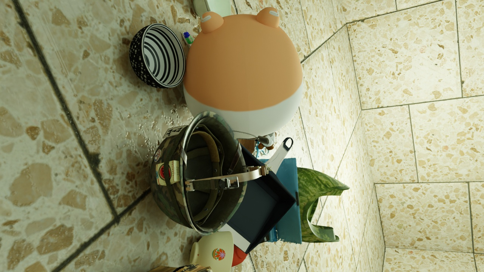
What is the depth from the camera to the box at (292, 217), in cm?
95.3
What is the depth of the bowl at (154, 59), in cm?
66.8
